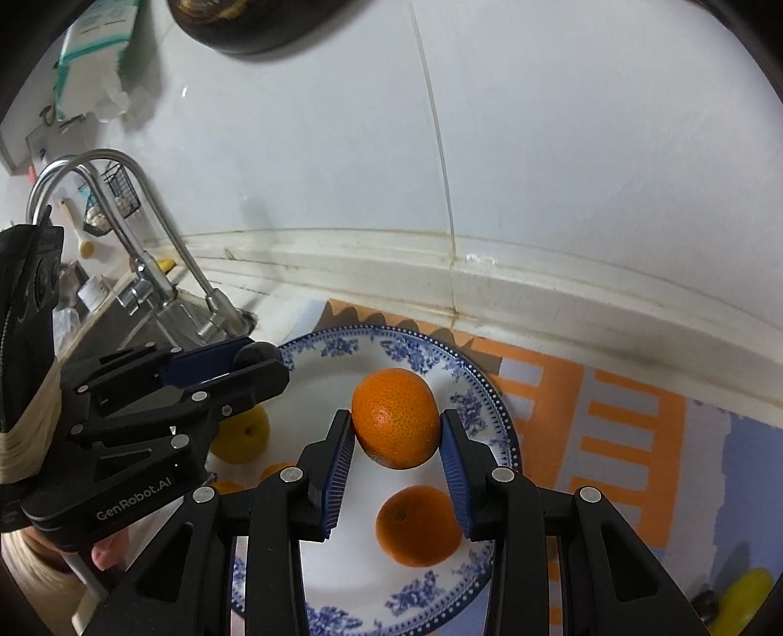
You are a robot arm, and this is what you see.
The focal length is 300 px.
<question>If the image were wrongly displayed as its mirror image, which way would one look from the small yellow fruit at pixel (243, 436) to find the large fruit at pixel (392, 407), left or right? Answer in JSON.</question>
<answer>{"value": "left"}</answer>
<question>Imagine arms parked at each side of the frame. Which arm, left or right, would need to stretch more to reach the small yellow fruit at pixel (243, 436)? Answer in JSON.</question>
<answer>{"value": "right"}</answer>
